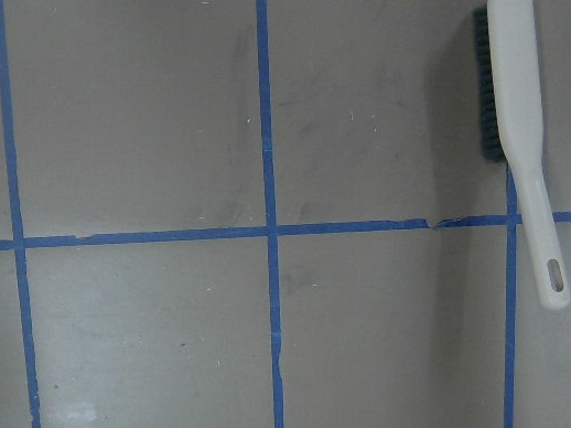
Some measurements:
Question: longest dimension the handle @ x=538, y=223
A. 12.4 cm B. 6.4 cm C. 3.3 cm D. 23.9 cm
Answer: A.

